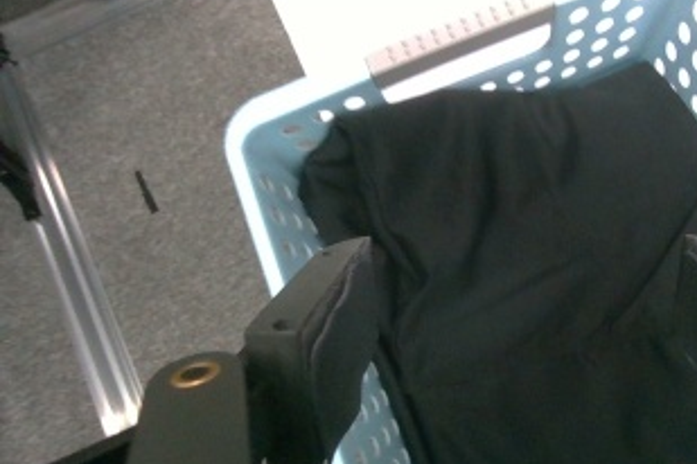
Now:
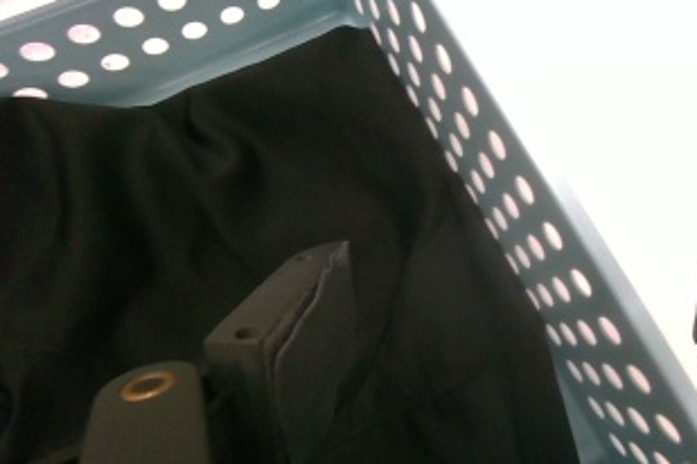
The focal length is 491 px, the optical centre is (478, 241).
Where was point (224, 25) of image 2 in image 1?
[586, 68]
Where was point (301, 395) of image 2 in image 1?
on the gripper
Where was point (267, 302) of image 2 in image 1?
on the gripper
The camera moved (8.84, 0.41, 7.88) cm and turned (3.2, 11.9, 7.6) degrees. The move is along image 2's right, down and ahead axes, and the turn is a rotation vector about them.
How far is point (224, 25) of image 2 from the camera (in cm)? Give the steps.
In image 1: (586, 68)
Lens distortion: small
With the camera's turn undone = (586, 68) rotated by (-3.2, -11.9, -7.6) degrees = (461, 96)
Disparity in x = 461 − 224 = 237 px
Pixels from centre = 461 − 478 = -17 px
Depth = (focal length × move right − pixels from centre × move ahead) ÷ disparity = (491 × 8.84 − (-17) × 7.88) ÷ 237 = (4340.44 − (-133.96)) ÷ 237 = 4474.4 ÷ 237 = 18.9 cm
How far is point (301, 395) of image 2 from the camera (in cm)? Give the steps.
In image 1: it moves with the camera, so can't triangulate
Depth ≈ 7.3 cm
